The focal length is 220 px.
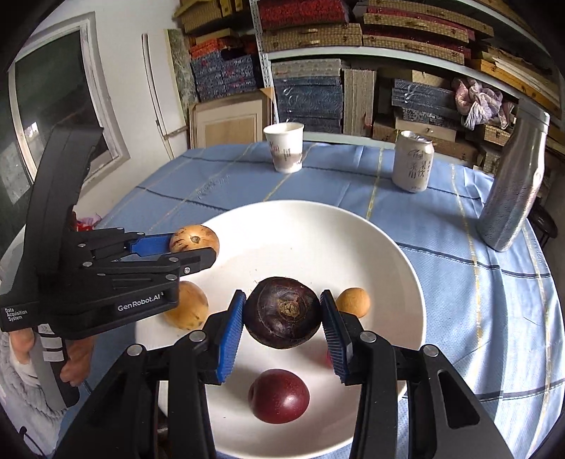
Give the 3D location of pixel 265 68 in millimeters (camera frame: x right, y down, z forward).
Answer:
(-107, -993, 962)

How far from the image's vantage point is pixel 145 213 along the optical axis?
1.195ft

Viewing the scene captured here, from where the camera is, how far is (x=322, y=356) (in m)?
0.154

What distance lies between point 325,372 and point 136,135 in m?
1.504

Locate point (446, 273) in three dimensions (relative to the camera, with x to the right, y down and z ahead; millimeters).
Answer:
(183, 37, 193)

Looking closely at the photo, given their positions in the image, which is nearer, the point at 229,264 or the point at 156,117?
the point at 229,264

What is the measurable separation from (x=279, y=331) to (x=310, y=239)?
0.151 meters

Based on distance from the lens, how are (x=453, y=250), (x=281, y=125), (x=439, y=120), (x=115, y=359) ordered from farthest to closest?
(x=439, y=120), (x=281, y=125), (x=453, y=250), (x=115, y=359)

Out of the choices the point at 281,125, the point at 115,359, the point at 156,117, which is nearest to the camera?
the point at 115,359

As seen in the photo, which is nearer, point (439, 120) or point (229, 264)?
point (229, 264)

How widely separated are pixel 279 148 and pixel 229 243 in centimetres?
20.6

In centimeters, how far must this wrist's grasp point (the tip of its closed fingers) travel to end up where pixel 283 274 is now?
9.0

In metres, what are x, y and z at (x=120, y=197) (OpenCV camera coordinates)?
(-1.002, -0.264, 1.038)

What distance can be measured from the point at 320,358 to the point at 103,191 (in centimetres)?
137.8

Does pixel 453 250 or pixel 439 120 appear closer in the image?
pixel 453 250

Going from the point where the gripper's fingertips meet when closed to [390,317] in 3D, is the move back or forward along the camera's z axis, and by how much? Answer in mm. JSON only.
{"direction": "forward", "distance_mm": 31}

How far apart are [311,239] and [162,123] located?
4.827 feet

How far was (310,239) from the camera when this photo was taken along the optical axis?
24.3 centimetres

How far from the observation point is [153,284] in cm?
10.0

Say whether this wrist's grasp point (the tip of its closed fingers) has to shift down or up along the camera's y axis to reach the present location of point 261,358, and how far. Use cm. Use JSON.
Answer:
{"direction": "down", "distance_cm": 6.0}

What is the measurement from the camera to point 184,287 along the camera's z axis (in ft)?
0.568

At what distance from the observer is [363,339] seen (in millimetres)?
75

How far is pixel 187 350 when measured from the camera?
0.068 meters

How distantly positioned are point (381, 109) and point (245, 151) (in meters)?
0.966

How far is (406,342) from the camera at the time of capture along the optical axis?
0.130m

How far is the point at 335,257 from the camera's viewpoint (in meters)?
0.223

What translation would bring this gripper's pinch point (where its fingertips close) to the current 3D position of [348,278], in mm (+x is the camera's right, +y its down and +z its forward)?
(62, 0, 75)
